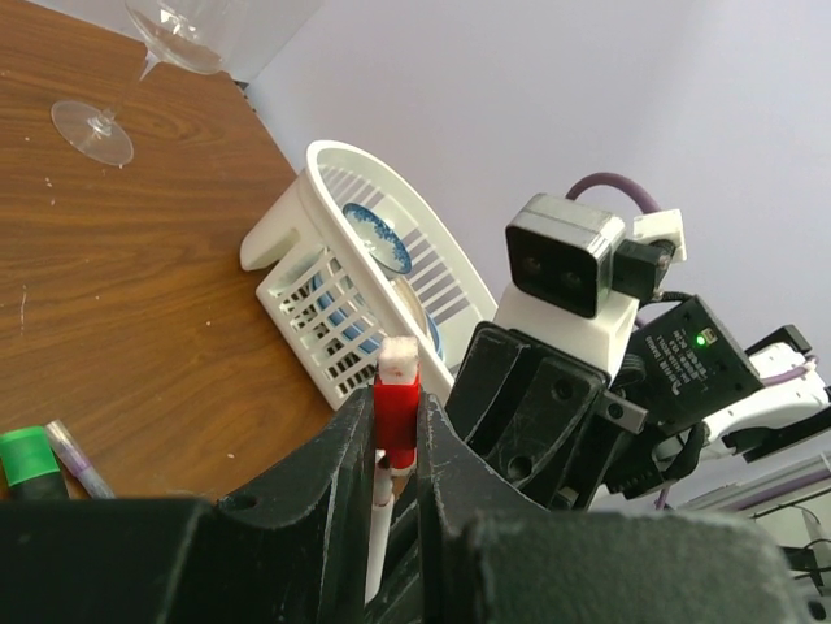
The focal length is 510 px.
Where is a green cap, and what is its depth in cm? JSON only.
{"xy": [27, 458], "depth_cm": 30.6}
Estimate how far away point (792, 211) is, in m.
0.686
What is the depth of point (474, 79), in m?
0.796
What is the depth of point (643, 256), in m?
0.188
